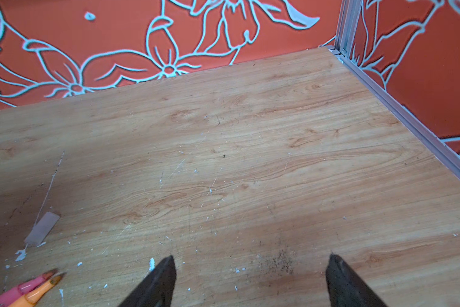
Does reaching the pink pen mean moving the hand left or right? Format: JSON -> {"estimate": "left"}
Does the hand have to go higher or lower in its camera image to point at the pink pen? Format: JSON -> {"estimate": "down"}
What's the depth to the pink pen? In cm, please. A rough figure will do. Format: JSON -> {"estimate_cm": 22}
